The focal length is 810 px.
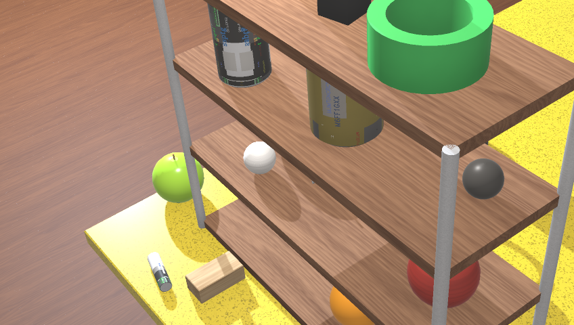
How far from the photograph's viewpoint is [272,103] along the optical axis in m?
0.940

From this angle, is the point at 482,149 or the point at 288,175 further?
the point at 288,175

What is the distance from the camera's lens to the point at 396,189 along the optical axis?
2.657 feet

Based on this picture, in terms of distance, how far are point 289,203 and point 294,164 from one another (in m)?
0.154

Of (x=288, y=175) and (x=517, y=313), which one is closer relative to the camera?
(x=517, y=313)

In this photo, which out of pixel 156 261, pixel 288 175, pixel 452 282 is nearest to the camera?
pixel 452 282

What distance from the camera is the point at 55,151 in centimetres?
256.8

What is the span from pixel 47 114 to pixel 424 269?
87.36 inches

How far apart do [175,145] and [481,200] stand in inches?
72.40

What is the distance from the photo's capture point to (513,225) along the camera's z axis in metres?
0.758

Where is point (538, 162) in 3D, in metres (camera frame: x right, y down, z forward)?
(0.399, 0.001, 1.279)

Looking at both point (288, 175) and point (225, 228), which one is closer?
point (288, 175)

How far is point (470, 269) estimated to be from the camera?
2.728ft

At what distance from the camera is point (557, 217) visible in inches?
31.58

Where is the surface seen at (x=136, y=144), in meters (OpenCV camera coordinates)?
(-0.479, -0.057, 2.564)

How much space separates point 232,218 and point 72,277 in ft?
3.499

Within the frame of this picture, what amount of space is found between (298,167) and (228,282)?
313mm

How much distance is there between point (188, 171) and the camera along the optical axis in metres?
1.151

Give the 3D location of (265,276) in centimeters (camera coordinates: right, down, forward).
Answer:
(-3.0, 15.8, 111.7)

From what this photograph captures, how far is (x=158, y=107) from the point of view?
271.4 cm

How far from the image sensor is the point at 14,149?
259.0 centimetres

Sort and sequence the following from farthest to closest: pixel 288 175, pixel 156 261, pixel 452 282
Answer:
pixel 156 261
pixel 288 175
pixel 452 282

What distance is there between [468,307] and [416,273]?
3.05 inches
